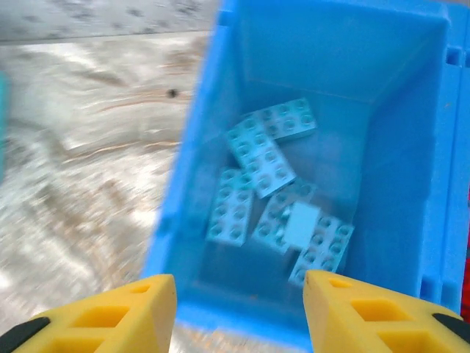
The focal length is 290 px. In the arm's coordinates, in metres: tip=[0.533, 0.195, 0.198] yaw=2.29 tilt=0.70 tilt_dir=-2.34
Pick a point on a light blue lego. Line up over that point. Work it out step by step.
Light blue lego: at (236, 193)
Going straight down, the gripper lands at: (251, 264)
Error right in the picture ≈ -0.011 m
Error up in the picture ≈ 0.062 m
Picture right, in the arm's axes = (cos(yaw), sin(yaw)) = (cos(2.29), sin(2.29)) = (-0.659, 0.752)
Picture up, in the arm's axes = (-sin(yaw), cos(yaw)) = (-0.752, -0.659)
Move = error right × picture right + error up × picture up = -0.011 × (-0.659, 0.752) + 0.062 × (-0.752, -0.659) = (-0.039, -0.049) m
Goal = tip + move = (0.533, 0.195) + (-0.039, -0.049) = (0.494, 0.146) m
Distance to move = √((-0.039)² + (-0.049)²) = 0.063 m
Already lined up (within 0.02 m)? 0.063 ≥ 0.02, so no
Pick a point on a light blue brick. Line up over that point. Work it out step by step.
Light blue brick: at (268, 232)
Going straight down, the gripper lands at: (251, 264)
Error right in the picture ≈ 0.014 m
Error up in the picture ≈ 0.027 m
Picture right, in the arm's axes = (cos(yaw), sin(yaw)) = (cos(2.29), sin(2.29)) = (-0.659, 0.752)
Picture up, in the arm's axes = (-sin(yaw), cos(yaw)) = (-0.752, -0.659)
Move = error right × picture right + error up × picture up = 0.014 × (-0.659, 0.752) + 0.027 × (-0.752, -0.659) = (-0.030, -0.007) m
Goal = tip + move = (0.533, 0.195) + (-0.030, -0.007) = (0.503, 0.188) m
Distance to move = √((-0.030)² + (-0.007)²) = 0.031 m
Already lined up (within 0.02 m)? 0.031 ≥ 0.02, so no
